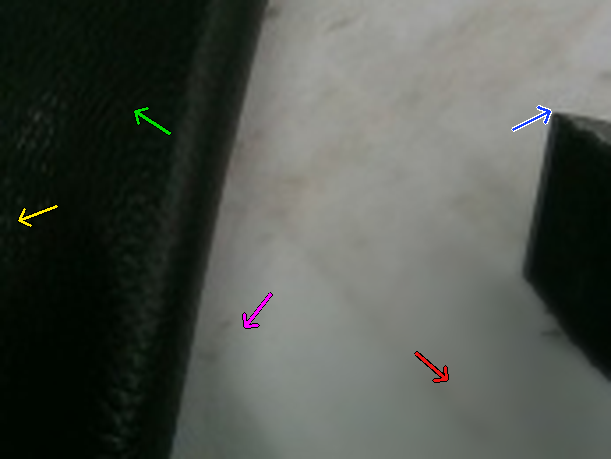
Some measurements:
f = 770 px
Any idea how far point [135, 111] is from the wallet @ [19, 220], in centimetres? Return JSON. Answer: {"value_cm": 2.1}
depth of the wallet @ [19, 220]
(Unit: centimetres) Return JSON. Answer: {"value_cm": 9.4}
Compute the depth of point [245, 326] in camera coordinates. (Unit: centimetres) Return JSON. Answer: {"value_cm": 11.3}
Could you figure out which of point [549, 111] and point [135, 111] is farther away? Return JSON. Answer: {"value": "point [549, 111]"}
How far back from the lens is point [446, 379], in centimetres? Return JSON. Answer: {"value_cm": 10.6}
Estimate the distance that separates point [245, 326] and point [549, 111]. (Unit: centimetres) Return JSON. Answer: {"value_cm": 5.5}
